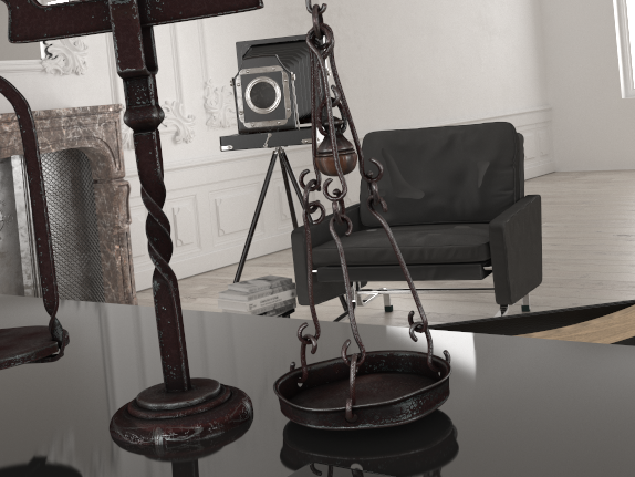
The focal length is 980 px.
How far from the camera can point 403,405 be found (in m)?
0.83

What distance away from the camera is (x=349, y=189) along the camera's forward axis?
8.42 m

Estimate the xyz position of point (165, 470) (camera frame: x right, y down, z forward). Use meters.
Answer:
(-0.12, 0.18, 0.81)

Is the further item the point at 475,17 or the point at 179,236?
the point at 475,17

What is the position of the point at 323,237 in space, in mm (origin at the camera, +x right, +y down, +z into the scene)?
(28, -8, 4598)

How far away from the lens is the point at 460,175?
15.9 feet

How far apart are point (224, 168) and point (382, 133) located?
2.32 metres

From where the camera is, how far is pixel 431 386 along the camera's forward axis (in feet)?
2.76

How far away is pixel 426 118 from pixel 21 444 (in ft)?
28.8

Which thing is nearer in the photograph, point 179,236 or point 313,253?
point 313,253

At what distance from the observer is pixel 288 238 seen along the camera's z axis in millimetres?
7767

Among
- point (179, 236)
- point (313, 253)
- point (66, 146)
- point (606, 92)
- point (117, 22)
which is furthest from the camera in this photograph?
point (606, 92)

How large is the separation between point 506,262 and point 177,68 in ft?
11.3

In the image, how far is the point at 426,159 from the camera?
16.2ft

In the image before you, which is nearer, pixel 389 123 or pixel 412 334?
pixel 412 334

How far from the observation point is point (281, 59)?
5128 millimetres

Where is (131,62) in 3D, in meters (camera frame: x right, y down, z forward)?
(-0.17, -0.16, 0.87)

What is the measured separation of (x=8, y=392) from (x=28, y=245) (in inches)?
199

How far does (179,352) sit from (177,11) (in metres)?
0.31

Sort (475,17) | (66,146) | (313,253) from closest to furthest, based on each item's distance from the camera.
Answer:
1. (313,253)
2. (66,146)
3. (475,17)

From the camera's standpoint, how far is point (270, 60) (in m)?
4.93

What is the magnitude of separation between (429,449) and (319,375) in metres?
0.18

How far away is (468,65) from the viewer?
10.2 m
